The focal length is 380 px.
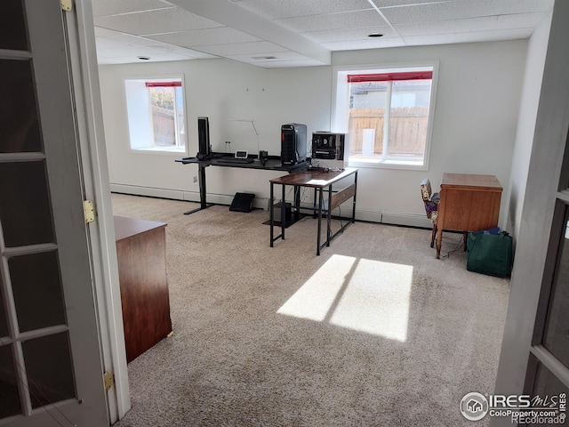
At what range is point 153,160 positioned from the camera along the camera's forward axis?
21.7 feet

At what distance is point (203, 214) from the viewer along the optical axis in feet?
18.7

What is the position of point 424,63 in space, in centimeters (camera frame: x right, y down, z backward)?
(173, -186, -467)

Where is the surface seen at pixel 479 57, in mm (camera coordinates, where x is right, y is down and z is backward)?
(2294, -1834, -4434)

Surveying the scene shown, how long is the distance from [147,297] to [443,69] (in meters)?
4.27

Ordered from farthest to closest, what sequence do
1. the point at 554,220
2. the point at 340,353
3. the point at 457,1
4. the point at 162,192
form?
the point at 162,192 > the point at 457,1 > the point at 340,353 > the point at 554,220

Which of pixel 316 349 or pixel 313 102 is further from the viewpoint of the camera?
pixel 313 102

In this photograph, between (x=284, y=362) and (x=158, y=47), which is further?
(x=158, y=47)

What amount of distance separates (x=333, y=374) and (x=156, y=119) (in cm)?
596

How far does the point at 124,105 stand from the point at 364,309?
5.58m

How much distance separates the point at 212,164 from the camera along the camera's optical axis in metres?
5.37

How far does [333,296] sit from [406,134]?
2947 millimetres

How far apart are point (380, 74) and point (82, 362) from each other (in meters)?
4.79

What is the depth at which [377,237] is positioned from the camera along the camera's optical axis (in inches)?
186

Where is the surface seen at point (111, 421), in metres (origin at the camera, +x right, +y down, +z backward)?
(-0.84, 1.01, -1.84)

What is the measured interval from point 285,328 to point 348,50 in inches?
152

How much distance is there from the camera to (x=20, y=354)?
4.94 feet

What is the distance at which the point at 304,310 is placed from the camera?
295cm

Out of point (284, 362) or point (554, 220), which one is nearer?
point (554, 220)

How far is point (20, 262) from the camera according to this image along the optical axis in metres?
1.47

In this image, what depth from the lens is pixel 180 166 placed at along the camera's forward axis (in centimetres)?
643

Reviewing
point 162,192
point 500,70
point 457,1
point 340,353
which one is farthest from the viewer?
point 162,192

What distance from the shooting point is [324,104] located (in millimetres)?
5309
